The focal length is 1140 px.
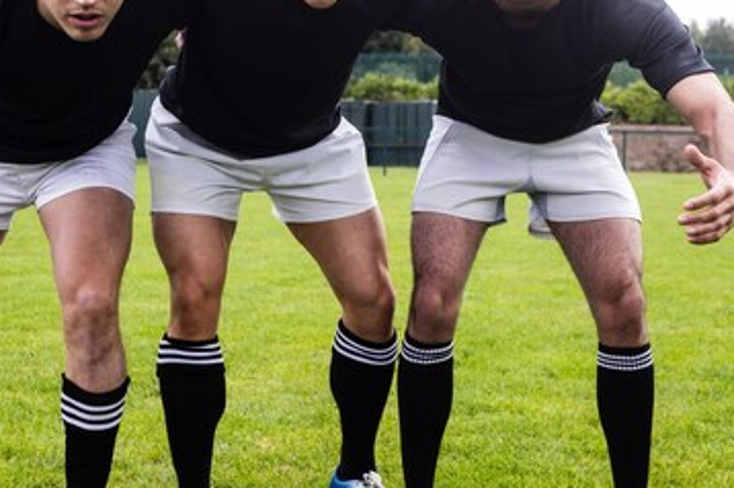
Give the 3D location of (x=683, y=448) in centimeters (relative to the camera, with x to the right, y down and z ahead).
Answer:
(141, 90, 514)

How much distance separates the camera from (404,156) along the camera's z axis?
3143cm

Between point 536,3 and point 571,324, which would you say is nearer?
point 536,3

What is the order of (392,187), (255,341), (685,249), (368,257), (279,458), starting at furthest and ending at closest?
(392,187), (685,249), (255,341), (279,458), (368,257)

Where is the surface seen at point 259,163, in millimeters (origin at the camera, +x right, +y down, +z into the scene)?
(-386, -291, 4071)

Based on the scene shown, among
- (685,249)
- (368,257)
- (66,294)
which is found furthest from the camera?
(685,249)

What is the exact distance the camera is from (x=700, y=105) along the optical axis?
142 inches

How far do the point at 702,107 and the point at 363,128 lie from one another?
2784 cm

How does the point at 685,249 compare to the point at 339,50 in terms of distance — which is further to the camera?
the point at 685,249

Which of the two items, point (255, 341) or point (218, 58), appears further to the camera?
point (255, 341)

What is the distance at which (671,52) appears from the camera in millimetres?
3728

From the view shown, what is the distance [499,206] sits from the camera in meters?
4.26

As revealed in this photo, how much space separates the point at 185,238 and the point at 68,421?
738mm

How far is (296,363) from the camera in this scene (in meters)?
6.76

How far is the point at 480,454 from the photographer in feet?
16.5

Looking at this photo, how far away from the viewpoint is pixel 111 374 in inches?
144

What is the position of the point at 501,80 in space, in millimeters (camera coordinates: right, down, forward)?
(474, -576, 4004)

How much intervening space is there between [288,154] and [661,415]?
262cm

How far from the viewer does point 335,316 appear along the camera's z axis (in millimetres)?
8253

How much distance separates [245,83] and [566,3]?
44.8 inches

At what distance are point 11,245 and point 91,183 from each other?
29.6ft

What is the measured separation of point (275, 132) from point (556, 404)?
8.39 ft

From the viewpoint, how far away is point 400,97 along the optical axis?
115 ft
